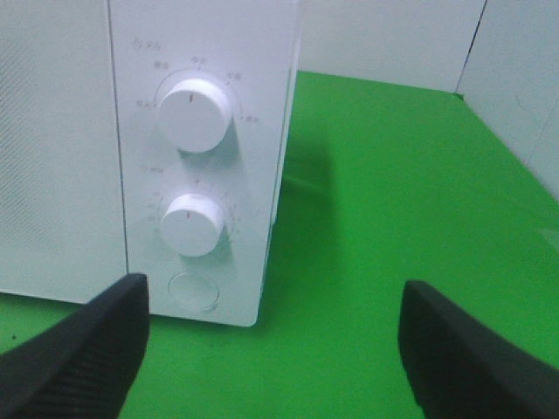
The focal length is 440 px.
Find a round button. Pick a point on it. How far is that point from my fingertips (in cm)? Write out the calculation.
Where the fingertips would meet: pixel (280, 307), depth ≈ 12.0 cm
Round button: pixel (194, 292), depth ≈ 30.7 cm
Forward = object depth − fingertip depth = 30.7 − 12.0 = 18.7 cm
Right of the fingertips ≈ -6.0 cm
Down from the fingertips ≈ 3.8 cm
Distance = √(forward² + right² + down²) = √(18.7² + (-6.0)² + 3.8²) = 20.0 cm
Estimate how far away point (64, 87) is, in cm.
24.0
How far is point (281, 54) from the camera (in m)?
0.224
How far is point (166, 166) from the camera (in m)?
0.259
